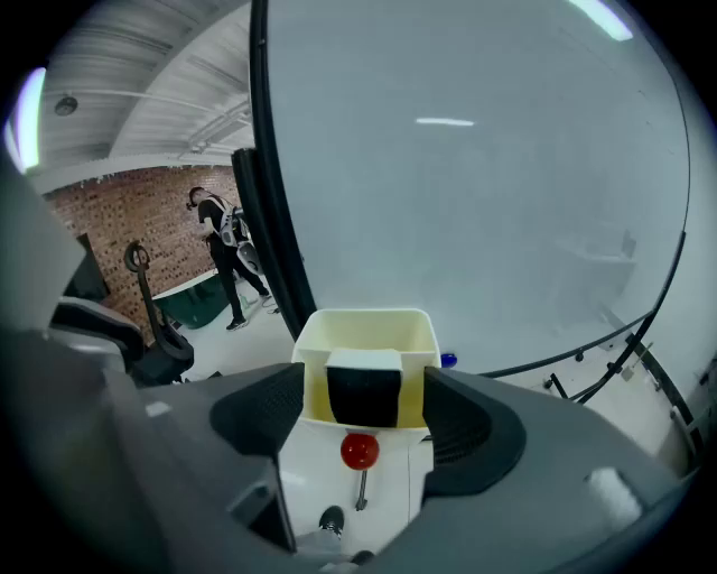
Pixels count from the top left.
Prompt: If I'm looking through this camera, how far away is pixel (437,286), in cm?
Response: around 15.9 centimetres

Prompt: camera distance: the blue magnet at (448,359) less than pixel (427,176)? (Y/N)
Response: N

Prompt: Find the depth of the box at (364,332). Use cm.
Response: around 18.6 centimetres

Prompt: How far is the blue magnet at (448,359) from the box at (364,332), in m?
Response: around 0.123 metres

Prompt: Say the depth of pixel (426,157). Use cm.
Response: around 10.6 centimetres

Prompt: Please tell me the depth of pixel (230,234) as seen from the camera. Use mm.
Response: around 1640 millimetres

